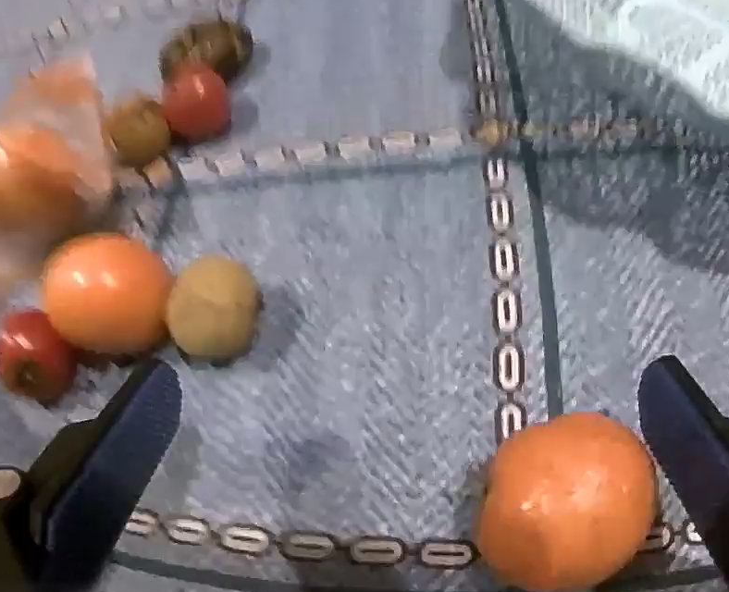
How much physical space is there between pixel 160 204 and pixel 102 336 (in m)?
0.063

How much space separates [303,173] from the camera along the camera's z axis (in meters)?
0.189

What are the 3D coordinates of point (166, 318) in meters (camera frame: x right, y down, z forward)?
(-0.054, 0.007, 0.151)

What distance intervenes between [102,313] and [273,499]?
0.067 metres

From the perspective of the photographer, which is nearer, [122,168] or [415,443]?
[415,443]

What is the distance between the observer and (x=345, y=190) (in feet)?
0.595

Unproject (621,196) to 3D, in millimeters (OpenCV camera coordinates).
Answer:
(79, -29, 161)

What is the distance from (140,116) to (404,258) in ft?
0.387

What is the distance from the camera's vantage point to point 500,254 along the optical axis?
0.158 meters

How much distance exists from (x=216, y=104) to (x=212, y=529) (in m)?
0.150

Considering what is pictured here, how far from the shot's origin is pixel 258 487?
0.131 meters

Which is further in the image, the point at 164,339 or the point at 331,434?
the point at 164,339

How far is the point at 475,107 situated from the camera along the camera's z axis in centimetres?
19.2

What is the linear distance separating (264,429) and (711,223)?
0.142 meters

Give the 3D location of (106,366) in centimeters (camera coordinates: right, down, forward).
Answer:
(-7.7, 2.3, 15.7)

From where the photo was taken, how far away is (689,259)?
145 mm

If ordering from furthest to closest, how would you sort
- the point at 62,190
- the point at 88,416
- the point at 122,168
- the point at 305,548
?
the point at 122,168 > the point at 62,190 > the point at 88,416 > the point at 305,548

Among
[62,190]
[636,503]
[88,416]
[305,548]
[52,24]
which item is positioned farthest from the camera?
[52,24]

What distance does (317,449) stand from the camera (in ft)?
0.444

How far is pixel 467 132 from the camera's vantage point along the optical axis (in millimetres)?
186

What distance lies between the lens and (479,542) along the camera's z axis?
0.331 feet

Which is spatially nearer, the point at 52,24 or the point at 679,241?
the point at 679,241

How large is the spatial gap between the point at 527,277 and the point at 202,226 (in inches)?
4.14
